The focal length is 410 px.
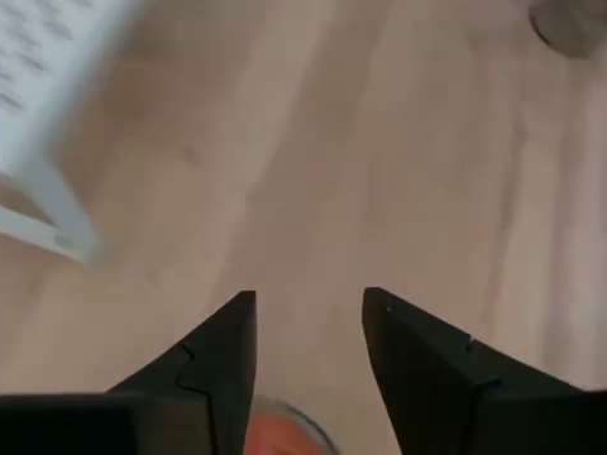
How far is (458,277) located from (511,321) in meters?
0.051

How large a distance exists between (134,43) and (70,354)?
0.223m

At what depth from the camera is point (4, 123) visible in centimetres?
11.8

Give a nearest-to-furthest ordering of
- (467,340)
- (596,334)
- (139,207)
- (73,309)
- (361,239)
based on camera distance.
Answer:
(467,340) < (73,309) < (139,207) < (361,239) < (596,334)

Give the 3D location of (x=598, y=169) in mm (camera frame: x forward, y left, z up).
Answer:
(395, -268, 52)

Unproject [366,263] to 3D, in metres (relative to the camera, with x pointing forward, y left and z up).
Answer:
(0.295, -0.043, -0.026)

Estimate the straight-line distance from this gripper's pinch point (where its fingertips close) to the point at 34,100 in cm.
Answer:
10.6

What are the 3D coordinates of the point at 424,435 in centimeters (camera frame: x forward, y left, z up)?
(7.5, -2.2, -3.8)

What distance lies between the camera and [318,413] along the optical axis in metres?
0.253

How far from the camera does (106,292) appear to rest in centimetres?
23.7

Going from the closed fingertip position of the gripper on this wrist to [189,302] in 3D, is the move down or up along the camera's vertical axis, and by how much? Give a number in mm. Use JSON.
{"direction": "down", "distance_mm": 27}

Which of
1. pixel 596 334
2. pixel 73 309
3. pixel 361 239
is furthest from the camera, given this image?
pixel 596 334

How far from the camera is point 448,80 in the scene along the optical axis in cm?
37.5

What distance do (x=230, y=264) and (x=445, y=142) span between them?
210 mm

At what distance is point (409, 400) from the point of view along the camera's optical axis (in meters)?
0.081

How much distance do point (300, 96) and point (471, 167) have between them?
0.503 ft

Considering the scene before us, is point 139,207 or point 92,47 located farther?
point 139,207

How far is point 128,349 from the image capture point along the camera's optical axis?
231 mm

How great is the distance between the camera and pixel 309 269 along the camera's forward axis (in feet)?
0.921

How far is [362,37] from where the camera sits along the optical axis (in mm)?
362

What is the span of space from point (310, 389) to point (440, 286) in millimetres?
123

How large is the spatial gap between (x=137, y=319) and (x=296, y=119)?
0.605 feet

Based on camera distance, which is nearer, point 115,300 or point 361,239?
point 115,300

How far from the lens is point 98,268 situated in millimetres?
240

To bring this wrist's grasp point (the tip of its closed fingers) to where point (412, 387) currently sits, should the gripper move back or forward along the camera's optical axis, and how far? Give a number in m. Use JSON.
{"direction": "back", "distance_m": 0.031}

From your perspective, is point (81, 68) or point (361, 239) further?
point (361, 239)

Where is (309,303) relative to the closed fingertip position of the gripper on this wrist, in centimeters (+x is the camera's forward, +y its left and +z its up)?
(16.3, -0.2, -3.1)
